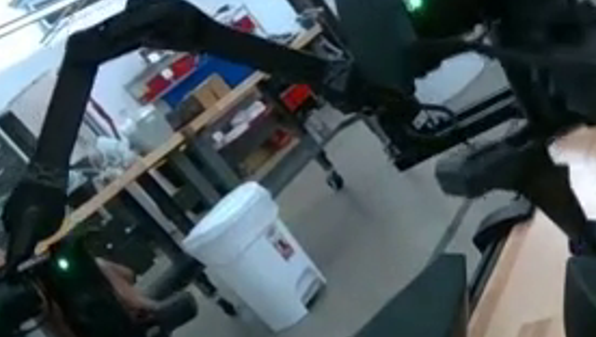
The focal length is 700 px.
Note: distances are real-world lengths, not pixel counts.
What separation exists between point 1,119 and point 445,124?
3983 millimetres

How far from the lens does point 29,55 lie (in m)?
4.549

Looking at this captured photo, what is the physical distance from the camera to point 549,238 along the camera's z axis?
51.5 cm

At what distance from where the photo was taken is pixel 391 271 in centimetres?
282.0

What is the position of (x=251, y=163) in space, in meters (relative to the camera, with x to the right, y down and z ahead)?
(-0.263, -0.032, 4.577)

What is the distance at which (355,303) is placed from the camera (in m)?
2.806

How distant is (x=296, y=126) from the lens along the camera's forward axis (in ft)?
15.819

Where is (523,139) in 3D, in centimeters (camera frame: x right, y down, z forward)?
(12.8, -1.7, 38.5)

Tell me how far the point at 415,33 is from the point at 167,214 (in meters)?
3.441

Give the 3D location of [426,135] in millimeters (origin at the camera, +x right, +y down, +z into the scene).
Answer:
(173, -45, 935)

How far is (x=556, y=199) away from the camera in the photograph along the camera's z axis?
0.391 metres

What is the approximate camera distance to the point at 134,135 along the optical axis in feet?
12.219

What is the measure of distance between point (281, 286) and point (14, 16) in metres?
2.525

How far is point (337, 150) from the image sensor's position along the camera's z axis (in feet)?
17.446

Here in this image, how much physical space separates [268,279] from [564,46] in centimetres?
275.8

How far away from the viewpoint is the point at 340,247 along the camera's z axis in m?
3.514
